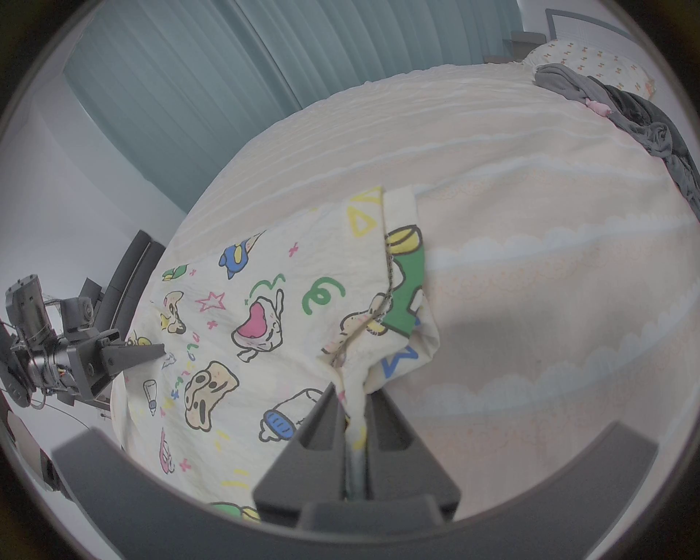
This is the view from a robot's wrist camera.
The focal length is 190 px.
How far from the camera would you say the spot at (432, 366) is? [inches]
3.0
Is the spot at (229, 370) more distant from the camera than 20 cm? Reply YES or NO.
NO
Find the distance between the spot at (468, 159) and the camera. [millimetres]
136
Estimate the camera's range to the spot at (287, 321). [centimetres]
8.9
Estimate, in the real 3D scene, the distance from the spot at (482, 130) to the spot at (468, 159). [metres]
0.079
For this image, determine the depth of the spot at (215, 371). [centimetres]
9.8
